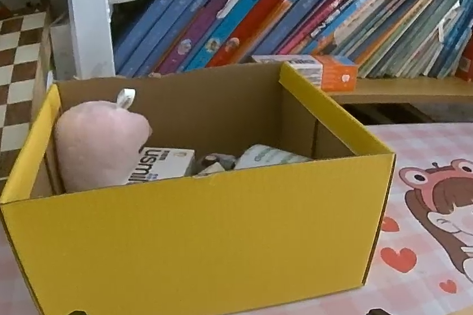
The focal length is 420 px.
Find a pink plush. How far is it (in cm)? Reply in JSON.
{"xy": [100, 139], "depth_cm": 32.9}
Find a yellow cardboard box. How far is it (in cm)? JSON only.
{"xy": [163, 252], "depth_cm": 25.0}
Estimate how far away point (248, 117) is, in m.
0.437
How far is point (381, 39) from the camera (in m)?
0.590
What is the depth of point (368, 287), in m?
0.321
